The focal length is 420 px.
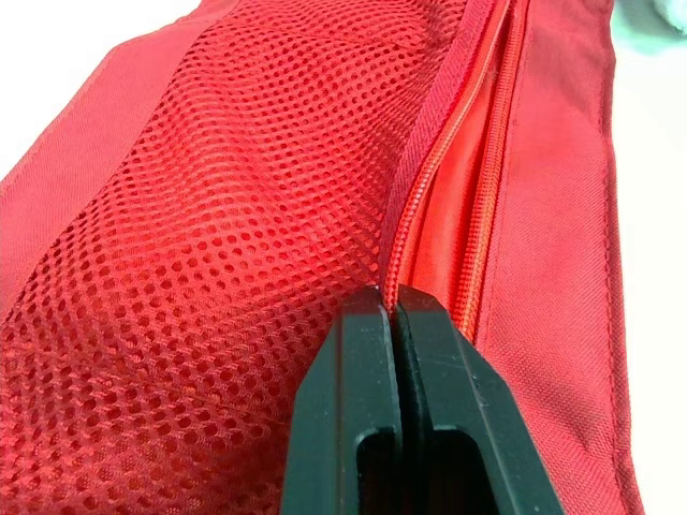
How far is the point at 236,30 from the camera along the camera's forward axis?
15.8 centimetres

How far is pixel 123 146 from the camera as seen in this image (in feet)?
0.44

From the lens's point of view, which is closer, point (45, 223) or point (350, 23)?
point (45, 223)

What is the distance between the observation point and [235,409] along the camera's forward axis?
0.296 ft

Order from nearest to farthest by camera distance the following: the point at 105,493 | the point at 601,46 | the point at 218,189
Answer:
the point at 105,493, the point at 218,189, the point at 601,46

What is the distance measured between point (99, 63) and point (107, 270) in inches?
4.10

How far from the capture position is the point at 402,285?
8.8 cm

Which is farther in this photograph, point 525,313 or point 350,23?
point 350,23

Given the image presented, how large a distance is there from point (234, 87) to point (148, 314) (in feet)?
0.28

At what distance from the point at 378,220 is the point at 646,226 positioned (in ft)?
0.24

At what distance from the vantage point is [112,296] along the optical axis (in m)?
0.10

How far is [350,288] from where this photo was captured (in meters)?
0.10

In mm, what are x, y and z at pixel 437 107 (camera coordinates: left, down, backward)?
(-26, -42, -117)

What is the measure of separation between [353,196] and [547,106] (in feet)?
0.24

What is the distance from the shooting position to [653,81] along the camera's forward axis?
0.14 metres

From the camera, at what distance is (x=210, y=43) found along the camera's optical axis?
6.14 inches

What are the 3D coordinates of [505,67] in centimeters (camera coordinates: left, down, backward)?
(-5.2, -6.2, -13.5)

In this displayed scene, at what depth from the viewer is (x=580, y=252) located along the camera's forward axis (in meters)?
0.11

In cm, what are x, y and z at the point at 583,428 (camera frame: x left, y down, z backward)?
(-5.0, 3.6, -8.7)

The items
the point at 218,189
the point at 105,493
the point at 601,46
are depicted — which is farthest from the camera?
the point at 601,46

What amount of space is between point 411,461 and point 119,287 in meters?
0.08

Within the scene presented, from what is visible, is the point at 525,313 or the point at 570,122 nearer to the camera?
the point at 525,313
